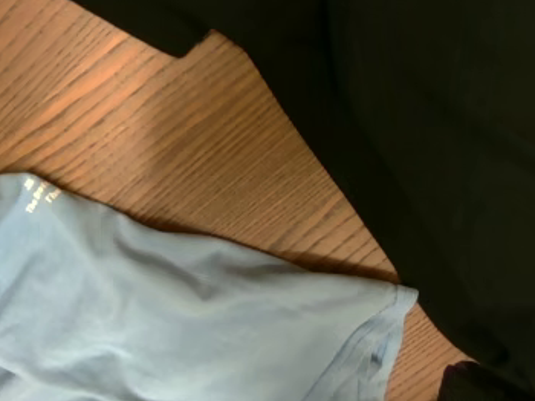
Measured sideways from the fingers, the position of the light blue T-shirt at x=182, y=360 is 0.019 m to the left.
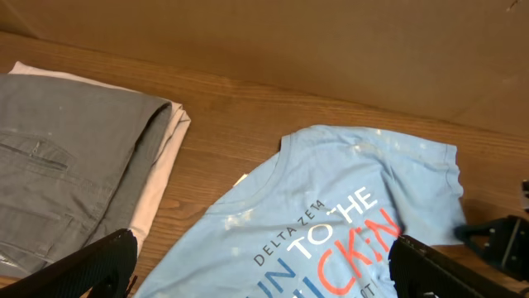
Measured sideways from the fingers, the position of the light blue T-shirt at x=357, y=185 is 0.153 m to the right.
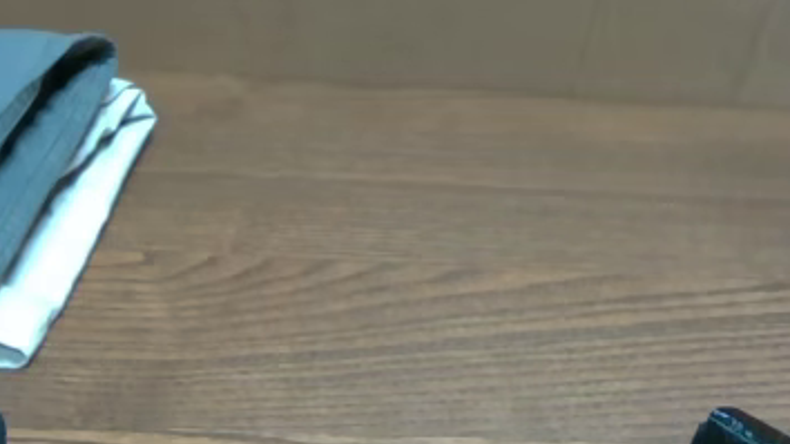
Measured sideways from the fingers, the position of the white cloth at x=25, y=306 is 0.151 m to the left.
